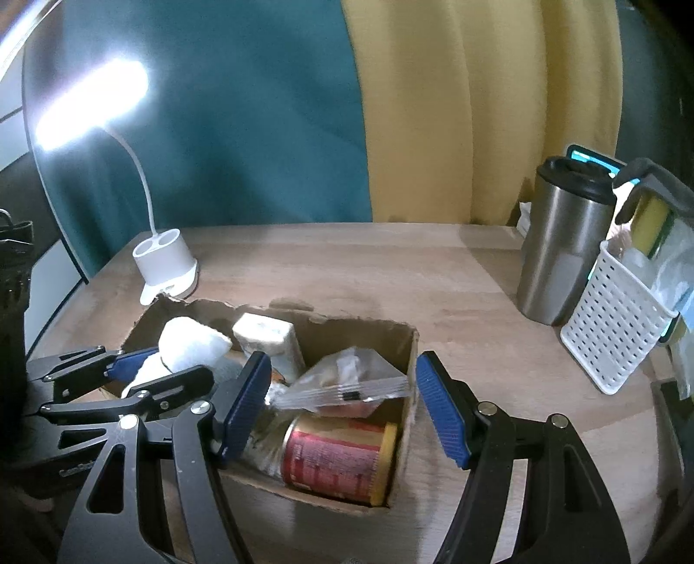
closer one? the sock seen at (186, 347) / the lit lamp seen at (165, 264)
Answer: The sock
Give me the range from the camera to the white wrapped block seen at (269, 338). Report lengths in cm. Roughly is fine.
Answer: 19 cm
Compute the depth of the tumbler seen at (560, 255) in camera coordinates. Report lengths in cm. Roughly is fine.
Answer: 18 cm
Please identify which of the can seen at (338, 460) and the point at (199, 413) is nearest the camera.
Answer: The point at (199, 413)
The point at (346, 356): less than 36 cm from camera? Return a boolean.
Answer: True
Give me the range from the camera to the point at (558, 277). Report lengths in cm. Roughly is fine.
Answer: 20 cm
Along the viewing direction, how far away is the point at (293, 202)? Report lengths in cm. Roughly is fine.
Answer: 44 cm
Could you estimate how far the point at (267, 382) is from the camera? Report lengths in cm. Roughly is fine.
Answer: 11 cm
